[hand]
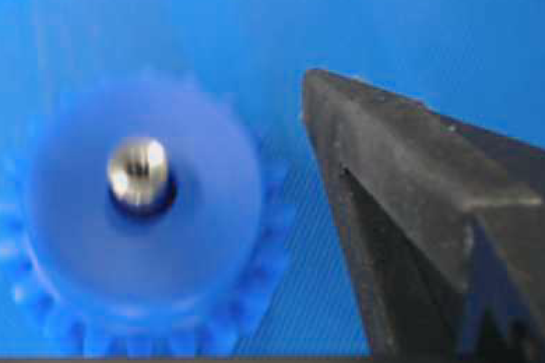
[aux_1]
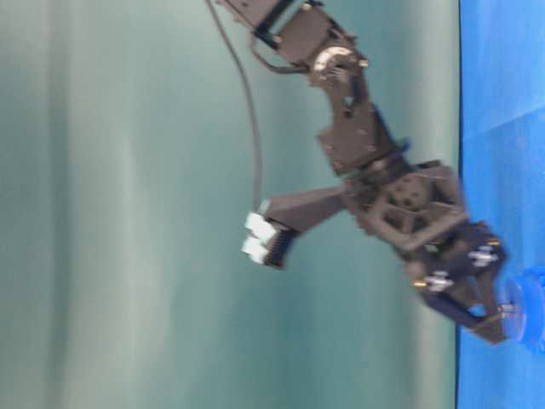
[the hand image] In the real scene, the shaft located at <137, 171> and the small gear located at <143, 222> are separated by 10 millimeters, point to point.
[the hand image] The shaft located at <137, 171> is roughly 12 millimeters across.
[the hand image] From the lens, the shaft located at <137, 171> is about 177 millimeters away.
